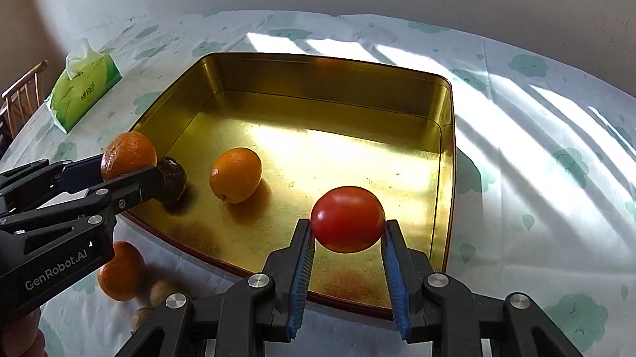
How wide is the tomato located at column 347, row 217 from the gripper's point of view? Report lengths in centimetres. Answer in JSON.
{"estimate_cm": 3.0}
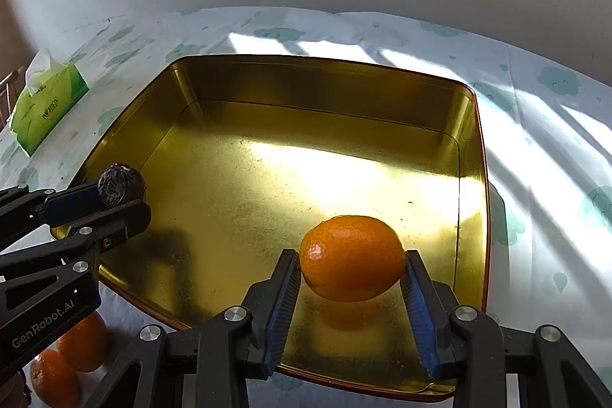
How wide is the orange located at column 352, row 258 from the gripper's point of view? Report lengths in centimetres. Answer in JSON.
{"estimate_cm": 3.8}
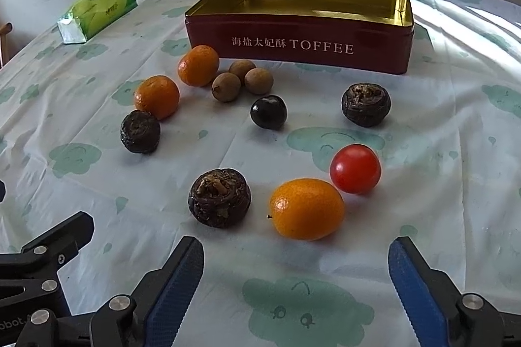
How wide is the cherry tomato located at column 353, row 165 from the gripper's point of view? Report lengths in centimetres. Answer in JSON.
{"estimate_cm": 3.1}
